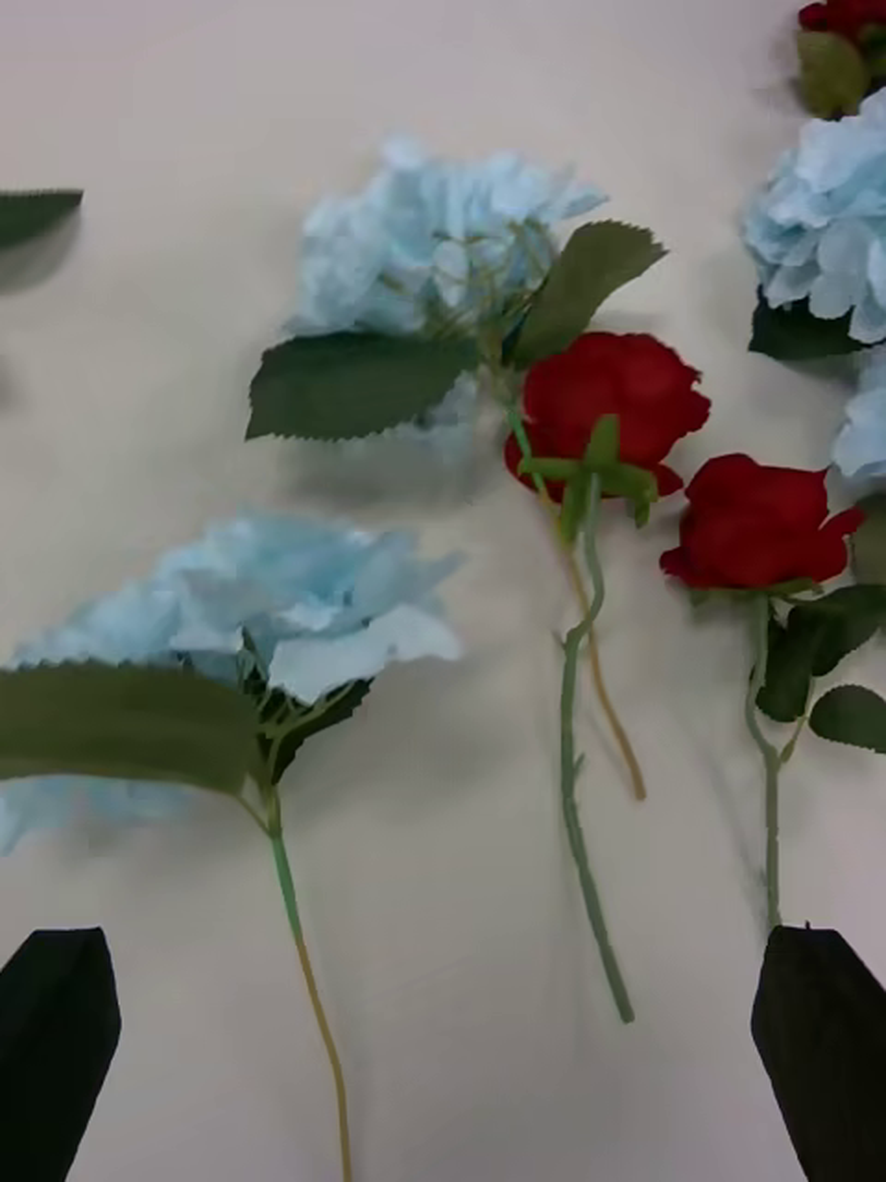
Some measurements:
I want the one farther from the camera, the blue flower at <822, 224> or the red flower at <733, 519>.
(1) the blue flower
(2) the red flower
1
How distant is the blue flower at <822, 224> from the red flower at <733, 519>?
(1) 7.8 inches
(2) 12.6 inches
1
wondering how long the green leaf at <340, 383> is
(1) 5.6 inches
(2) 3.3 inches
2
